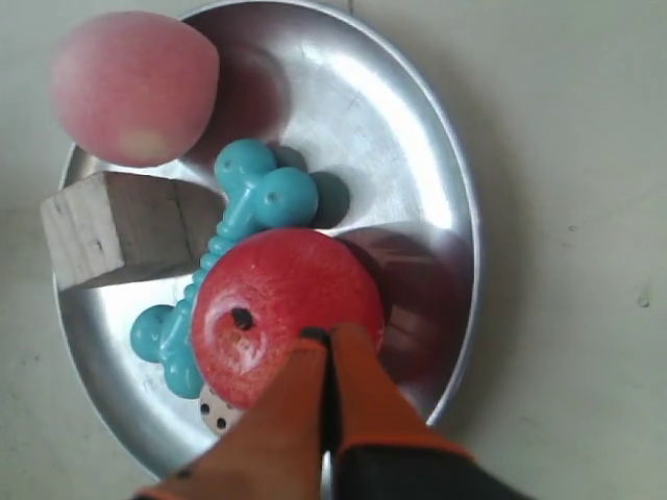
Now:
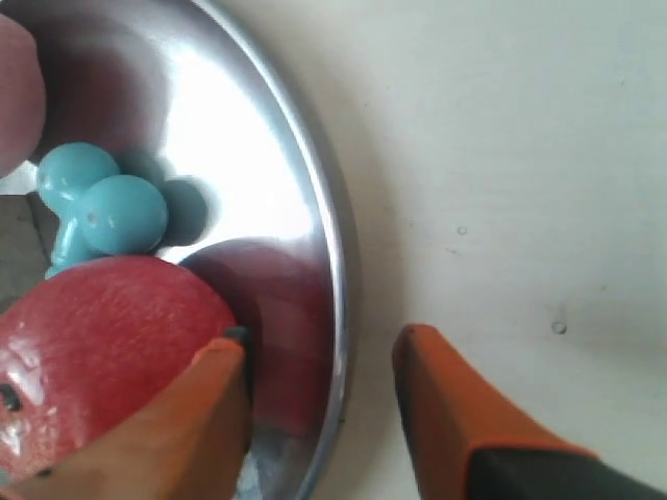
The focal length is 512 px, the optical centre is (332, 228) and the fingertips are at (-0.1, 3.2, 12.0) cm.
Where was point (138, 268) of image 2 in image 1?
[319, 236]
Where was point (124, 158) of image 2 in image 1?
[276, 154]
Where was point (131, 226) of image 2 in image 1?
[296, 207]
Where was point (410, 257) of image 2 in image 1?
[529, 249]
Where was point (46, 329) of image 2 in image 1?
[275, 271]
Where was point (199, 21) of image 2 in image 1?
[352, 41]
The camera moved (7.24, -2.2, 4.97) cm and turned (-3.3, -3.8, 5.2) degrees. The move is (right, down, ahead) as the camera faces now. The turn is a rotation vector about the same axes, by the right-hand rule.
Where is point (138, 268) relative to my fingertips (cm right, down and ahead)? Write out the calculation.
Match in image 1: (319, 236)
Lens distortion: small
With the camera's turn undone = (319, 236) rotated by (3.3, 3.8, -5.2) degrees = (352, 206)
Parallax in x = 352 − 138 = 214 px
Pixels from centre = 352 − 332 = 20 px
Depth = (focal length × move right − pixels from centre × move ahead) / parallax = (512 × 7.24 − 20 × 4.97) / 214 = (3706.88 − 99.4) / 214 = 3607.48 / 214 = 16.9 cm
Right of the camera = (x − centre x) × depth / focal length = (138 − 332) × 16.9 / 512 = -6.4 cm
Down from the camera = (y − centre y) × depth / focal length = (268 − 228) × 16.9 / 512 = 1.3 cm
From the fingertips = (right, down, depth) − fingertips = (-6.4, 1.3, 16.9) − (-0.1, 3.2, 12.0) = (-6.3, -1.9, 4.9) cm
Between the fingers? no
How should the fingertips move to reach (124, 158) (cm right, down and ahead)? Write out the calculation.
Match in image 1: (276, 154)
Lens distortion: small
With the camera's turn undone = (276, 154) rotated by (3.3, 3.8, -5.2) degrees = (302, 128)
Parallax in x = 302 − 124 = 178 px
Pixels from centre = 302 − 332 = -30 px
Depth = (focal length × move right − pixels from centre × move ahead) / parallax = (512 × 7.24 − (-30) × 4.97) / 178 = (3706.88 − (-149.1)) / 178 = 3855.98 / 178 = 21.7 cm
Right of the camera = (x − centre x) × depth / focal length = (124 − 332) × 21.7 / 512 = -8.8 cm
Down from the camera = (y − centre y) × depth / focal length = (158 − 228) × 21.7 / 512 = -3.0 cm
From the fingertips = (right, down, depth) − fingertips = (-8.8, -3.0, 21.7) − (-0.1, 3.2, 12.0) = (-8.7, -6.2, 9.7) cm
Between the fingers? no
